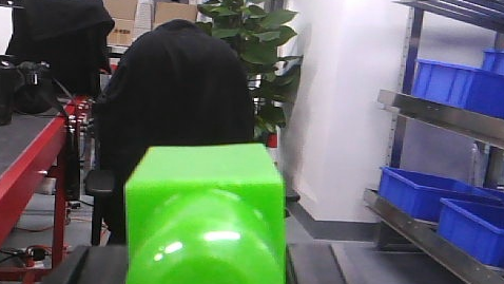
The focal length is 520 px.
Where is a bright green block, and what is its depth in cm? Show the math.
Location: (206, 206)
Edges: (128, 275), (284, 275)
Span in the image = 284 - 128 = 156 px
Real span ≈ 2.6 cm
Depth = focal length × real span / span in the image = 520 × 2.6 / 156 = 8.7 cm
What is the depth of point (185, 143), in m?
1.72
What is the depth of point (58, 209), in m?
1.92
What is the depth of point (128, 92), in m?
1.73
